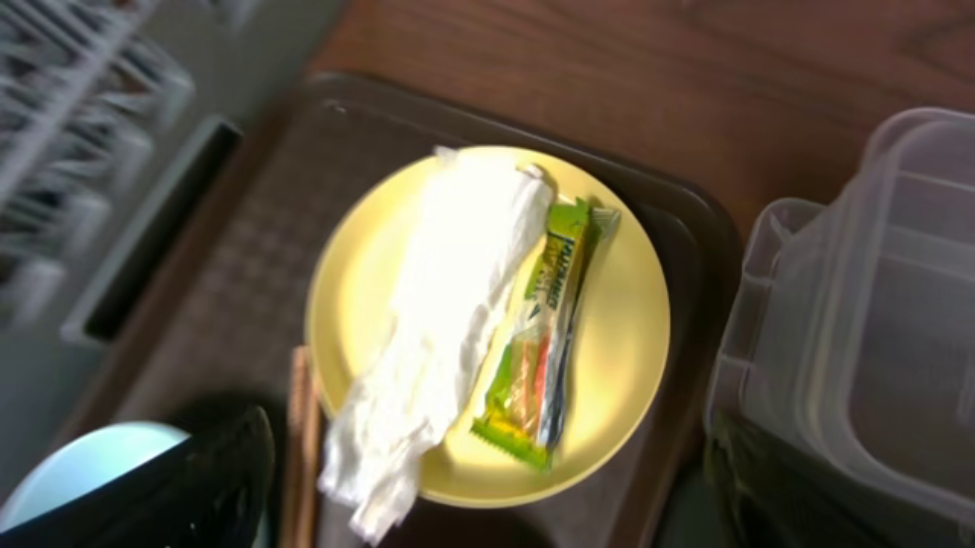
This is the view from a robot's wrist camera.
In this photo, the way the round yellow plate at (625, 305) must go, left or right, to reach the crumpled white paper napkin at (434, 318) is left.
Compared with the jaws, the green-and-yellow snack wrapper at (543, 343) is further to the right in the image.
